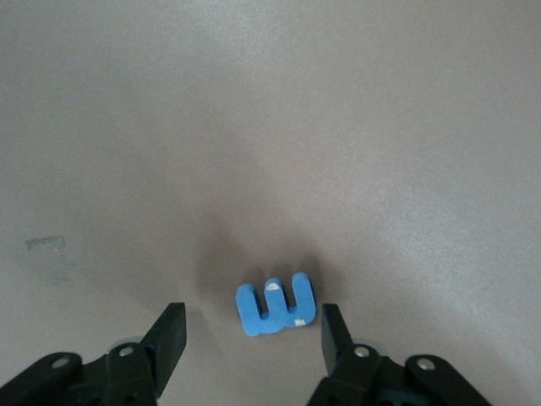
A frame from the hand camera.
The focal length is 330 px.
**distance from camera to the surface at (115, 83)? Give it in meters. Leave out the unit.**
0.151

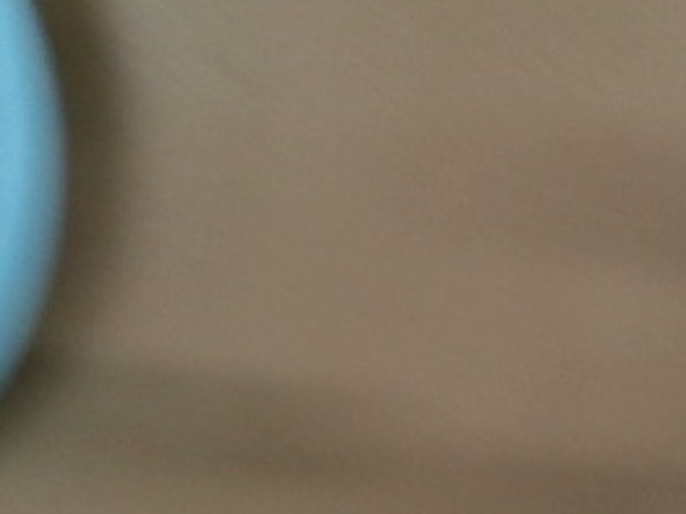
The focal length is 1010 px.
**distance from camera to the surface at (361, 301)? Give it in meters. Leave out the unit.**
0.261

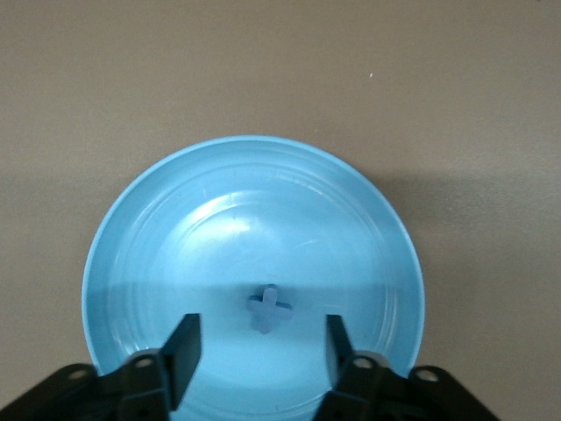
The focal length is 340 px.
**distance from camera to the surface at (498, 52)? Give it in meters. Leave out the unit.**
0.209

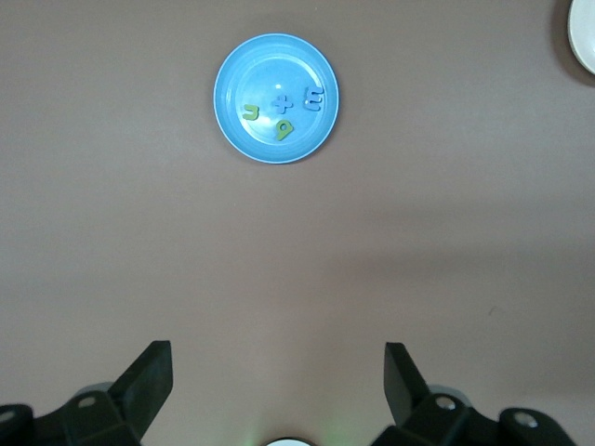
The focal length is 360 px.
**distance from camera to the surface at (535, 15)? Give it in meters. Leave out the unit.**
0.568

